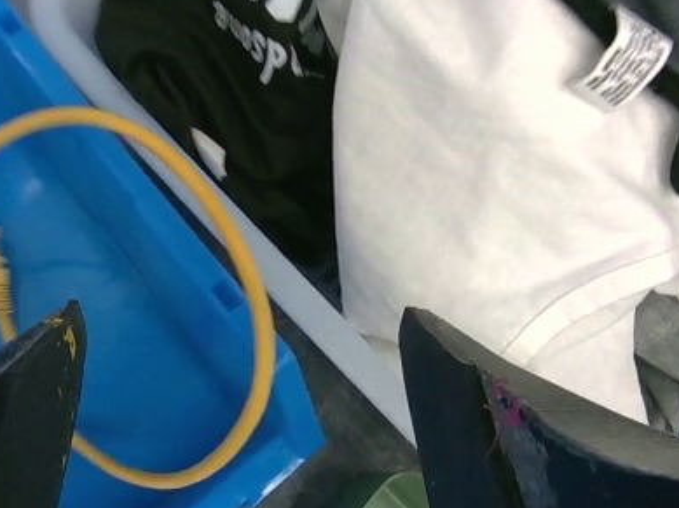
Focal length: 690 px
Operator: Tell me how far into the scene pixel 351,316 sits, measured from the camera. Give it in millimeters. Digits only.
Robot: 284
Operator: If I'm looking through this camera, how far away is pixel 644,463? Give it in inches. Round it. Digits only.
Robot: 3
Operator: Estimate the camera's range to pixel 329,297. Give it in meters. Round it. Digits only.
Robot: 0.31
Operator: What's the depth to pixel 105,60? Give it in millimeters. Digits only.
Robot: 260
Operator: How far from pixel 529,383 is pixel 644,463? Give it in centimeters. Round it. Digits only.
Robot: 3
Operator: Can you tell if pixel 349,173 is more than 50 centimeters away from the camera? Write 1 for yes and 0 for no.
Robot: 0
